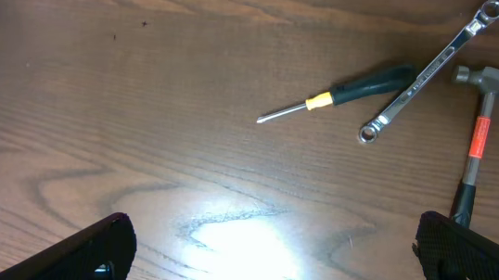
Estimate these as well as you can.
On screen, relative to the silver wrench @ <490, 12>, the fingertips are lower.
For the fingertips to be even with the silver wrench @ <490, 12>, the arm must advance 8.2 inches.
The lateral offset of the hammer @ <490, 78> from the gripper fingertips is 7.4 inches right.
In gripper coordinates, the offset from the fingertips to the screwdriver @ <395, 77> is 4.3 inches right, 0.0 inches up and 7.3 inches forward.
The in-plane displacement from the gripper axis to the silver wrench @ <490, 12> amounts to 7.5 inches right and 2.1 inches up.
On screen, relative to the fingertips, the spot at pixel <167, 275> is lower.
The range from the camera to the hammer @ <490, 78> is 10.0 inches.
